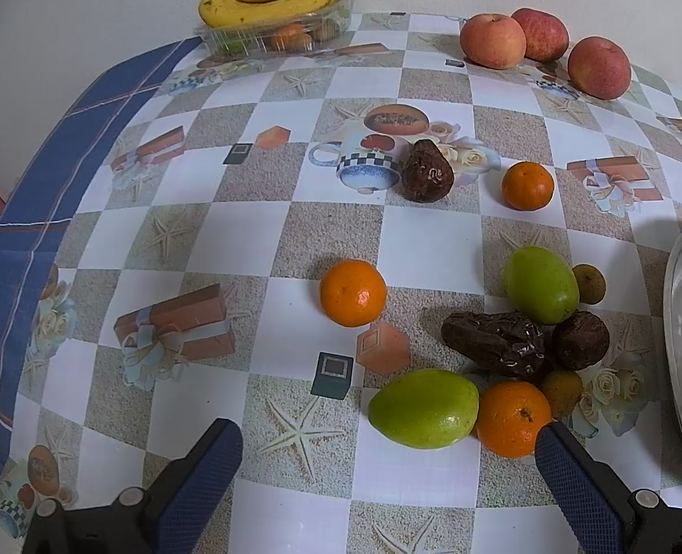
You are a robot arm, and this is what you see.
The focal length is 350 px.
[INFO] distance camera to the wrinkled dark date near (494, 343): 15.6 centimeters
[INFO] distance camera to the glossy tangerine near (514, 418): 13.7 centimeters
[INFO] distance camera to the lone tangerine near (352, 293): 17.9 centimeters
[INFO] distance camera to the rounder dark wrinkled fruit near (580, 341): 14.5 centimeters
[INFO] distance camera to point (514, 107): 27.0 centimeters
